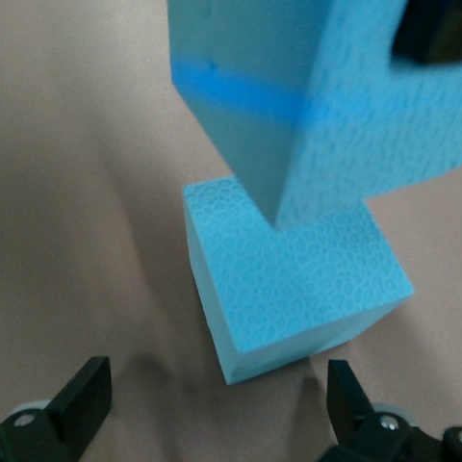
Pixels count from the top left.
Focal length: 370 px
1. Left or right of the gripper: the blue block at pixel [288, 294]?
Right
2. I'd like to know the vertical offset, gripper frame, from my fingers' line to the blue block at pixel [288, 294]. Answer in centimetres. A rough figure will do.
Up by 5 centimetres
